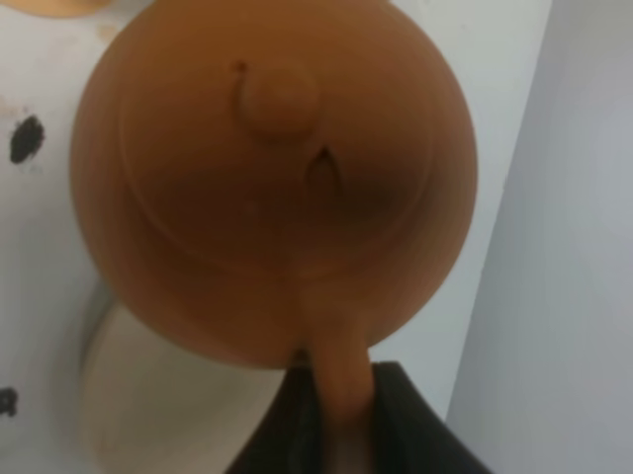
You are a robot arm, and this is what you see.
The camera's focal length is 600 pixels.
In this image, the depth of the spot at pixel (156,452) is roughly 23 cm.
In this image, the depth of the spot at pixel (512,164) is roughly 47 cm.
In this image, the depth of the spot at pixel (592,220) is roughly 43 cm.
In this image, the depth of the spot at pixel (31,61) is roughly 17 cm.
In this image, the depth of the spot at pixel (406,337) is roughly 38 cm.
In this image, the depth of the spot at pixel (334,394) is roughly 10 cm.
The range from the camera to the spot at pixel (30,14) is 17 cm.
